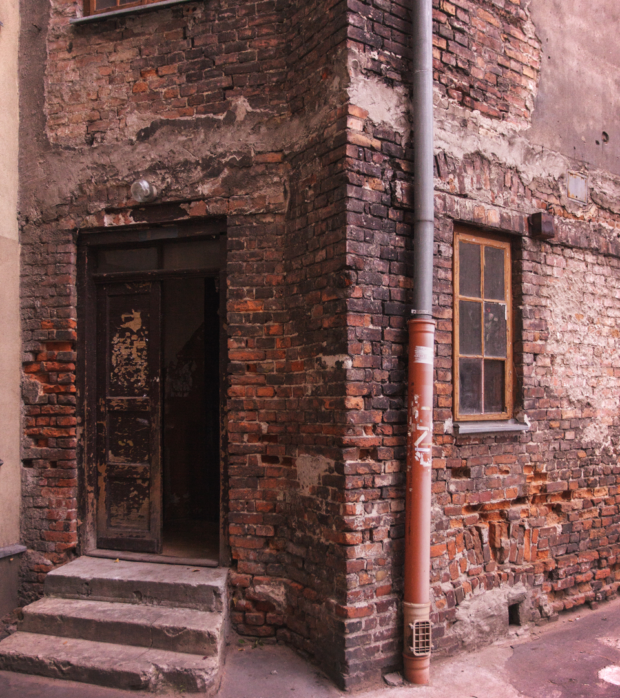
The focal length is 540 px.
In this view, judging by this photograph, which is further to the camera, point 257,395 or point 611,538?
point 611,538

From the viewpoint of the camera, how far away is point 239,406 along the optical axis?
148 inches

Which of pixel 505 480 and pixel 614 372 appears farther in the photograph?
pixel 614 372

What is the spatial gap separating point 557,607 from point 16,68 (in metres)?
6.03

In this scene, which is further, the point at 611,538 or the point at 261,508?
the point at 611,538

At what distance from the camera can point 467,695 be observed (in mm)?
3074

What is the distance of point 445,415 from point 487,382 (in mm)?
568

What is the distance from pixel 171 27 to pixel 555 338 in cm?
374

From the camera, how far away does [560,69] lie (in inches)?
172

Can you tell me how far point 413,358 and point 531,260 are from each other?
1.51 m

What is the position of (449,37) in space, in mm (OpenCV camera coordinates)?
(957, -2134, 3713)

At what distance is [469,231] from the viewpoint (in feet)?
12.8

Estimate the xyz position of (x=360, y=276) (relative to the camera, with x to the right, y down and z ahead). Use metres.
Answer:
(0.30, -0.44, 3.27)

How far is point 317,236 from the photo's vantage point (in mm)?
3490

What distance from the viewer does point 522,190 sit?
4078 mm

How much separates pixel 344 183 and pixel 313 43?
1.04 metres

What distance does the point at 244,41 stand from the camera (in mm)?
3836

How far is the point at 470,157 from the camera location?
12.4 ft

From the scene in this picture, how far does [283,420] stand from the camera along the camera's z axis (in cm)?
367

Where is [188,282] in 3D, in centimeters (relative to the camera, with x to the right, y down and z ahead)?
(-144, -78, 643)

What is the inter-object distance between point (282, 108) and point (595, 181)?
2710mm
